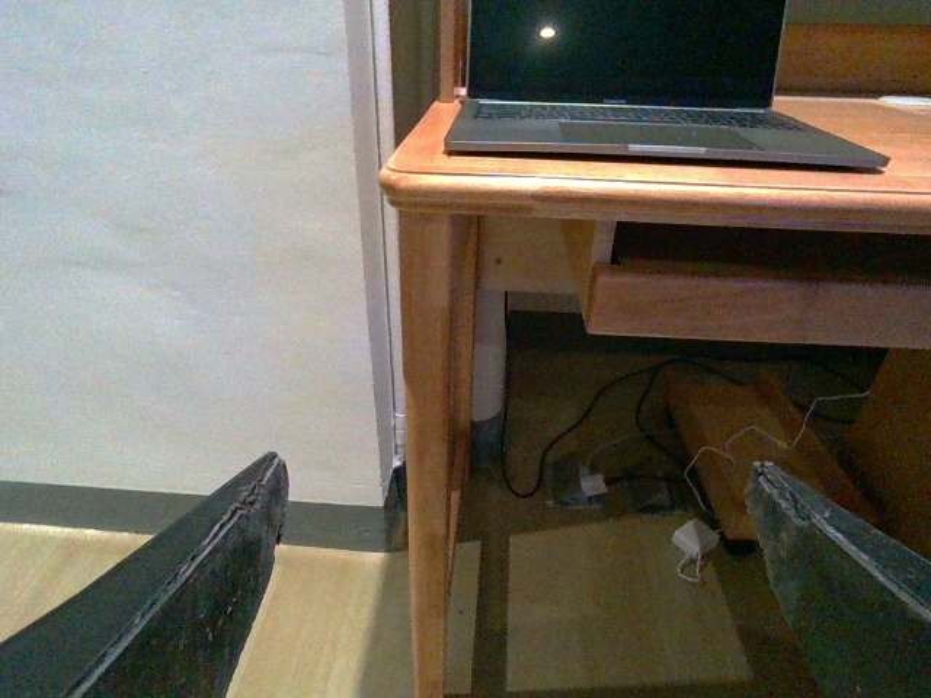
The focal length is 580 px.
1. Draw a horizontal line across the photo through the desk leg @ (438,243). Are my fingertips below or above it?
The fingertips appear below the desk leg @ (438,243) in the photo.
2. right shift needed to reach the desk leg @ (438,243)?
No
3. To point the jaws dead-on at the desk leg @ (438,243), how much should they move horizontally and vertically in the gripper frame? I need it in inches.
It's 1.0 inches to the left and 2.4 inches down.
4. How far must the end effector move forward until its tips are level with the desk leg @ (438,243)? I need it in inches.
11.9 inches more.
